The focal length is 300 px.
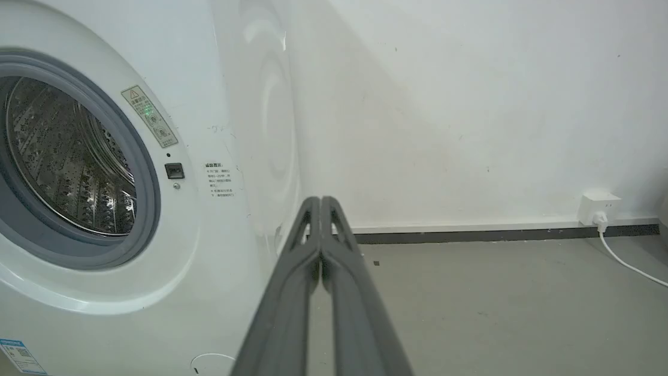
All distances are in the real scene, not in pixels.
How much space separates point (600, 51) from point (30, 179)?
133.8 centimetres

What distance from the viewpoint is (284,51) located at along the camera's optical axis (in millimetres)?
693

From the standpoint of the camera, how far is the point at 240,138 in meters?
0.36

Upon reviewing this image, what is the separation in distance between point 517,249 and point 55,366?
1258mm

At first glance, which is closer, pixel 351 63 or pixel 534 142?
pixel 351 63

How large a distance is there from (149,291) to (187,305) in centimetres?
7.7

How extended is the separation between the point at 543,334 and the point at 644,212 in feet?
2.12

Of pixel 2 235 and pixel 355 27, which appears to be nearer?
pixel 2 235

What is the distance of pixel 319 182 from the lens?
0.94 meters

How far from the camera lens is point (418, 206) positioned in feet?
3.15

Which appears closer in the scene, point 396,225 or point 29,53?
point 29,53

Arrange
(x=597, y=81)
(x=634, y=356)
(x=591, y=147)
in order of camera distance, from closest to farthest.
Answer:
1. (x=634, y=356)
2. (x=597, y=81)
3. (x=591, y=147)

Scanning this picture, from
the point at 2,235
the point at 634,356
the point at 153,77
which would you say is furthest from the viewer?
the point at 634,356

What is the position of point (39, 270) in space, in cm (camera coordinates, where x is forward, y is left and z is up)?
(46.9, 52.1, -14.6)

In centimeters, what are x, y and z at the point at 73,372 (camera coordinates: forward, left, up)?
(56.2, 55.1, -39.3)

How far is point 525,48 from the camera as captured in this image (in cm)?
77.5

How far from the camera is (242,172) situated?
1.193 ft

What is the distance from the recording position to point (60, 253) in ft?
1.50

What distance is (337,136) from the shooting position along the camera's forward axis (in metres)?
0.87

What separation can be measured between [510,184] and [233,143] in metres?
0.88

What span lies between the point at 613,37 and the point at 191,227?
1081 millimetres

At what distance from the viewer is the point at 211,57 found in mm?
307

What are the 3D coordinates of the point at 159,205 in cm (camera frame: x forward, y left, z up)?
(41.0, 25.5, -2.6)
